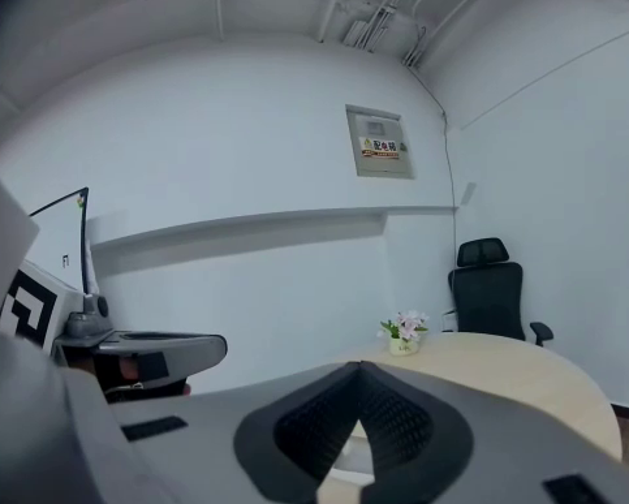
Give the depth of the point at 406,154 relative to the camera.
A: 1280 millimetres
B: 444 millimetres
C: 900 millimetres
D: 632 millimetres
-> A
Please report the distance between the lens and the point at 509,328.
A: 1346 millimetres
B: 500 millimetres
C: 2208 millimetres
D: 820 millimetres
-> D
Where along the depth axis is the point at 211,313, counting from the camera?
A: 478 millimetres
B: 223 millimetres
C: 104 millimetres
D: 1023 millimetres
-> D
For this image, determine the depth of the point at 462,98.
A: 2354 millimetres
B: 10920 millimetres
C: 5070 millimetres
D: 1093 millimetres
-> D
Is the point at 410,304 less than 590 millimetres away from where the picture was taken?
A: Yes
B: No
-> B
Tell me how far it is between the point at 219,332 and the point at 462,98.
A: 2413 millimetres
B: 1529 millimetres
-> A
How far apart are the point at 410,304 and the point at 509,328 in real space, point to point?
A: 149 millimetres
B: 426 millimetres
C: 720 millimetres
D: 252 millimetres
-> C
